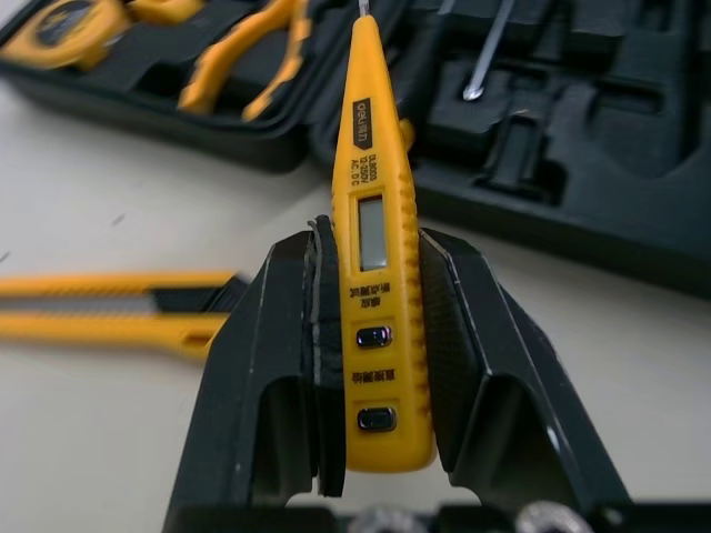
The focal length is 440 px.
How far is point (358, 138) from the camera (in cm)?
9.5
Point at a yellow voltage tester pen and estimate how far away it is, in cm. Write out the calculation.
Location: (373, 277)
Opposite edges: (337, 245), (418, 240)
Size in pixels = sqrt((418 - 337)^2 + (245 - 240)^2) = 81 px
Physical size: about 1.5 cm
Depth = focal length * physical size / size in pixels = 440 * 1.5 / 81 = 8.1 cm
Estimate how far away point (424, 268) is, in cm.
7.7
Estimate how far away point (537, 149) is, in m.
0.160
